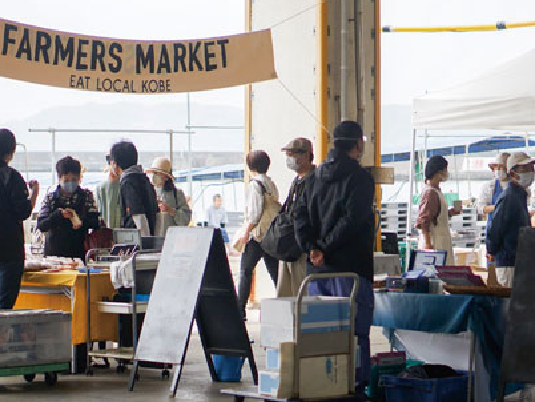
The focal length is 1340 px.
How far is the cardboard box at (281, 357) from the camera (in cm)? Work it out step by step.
Endpoints: (265, 356), (294, 356)
Physical size ≈ 15.8 cm
Size in pixels = 294 - 265 = 29 px
Distance from the camera = focal length × physical size / size in pixels = 1340 × 15.8 / 29 = 730.1 cm
